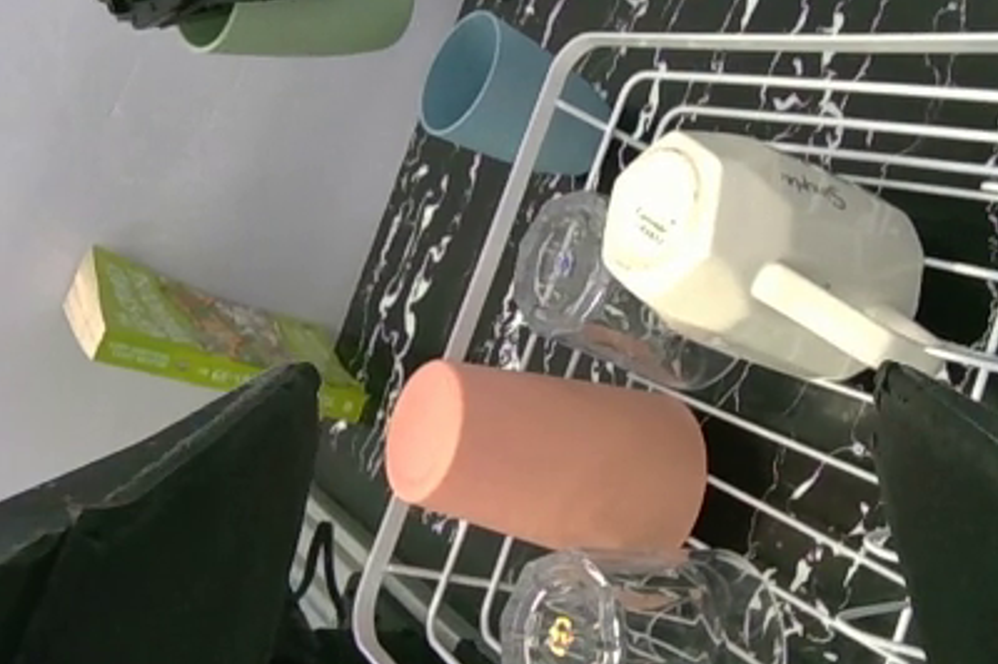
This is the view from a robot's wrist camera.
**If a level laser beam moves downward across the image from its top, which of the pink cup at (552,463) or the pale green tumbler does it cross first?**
The pale green tumbler.

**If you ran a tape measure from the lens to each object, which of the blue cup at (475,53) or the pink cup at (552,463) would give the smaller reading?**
The pink cup.

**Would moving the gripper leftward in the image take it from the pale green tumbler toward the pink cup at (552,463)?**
No.

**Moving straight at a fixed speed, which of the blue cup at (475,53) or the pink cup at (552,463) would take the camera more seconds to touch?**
The blue cup.

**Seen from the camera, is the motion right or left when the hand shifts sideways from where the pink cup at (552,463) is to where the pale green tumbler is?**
Left.

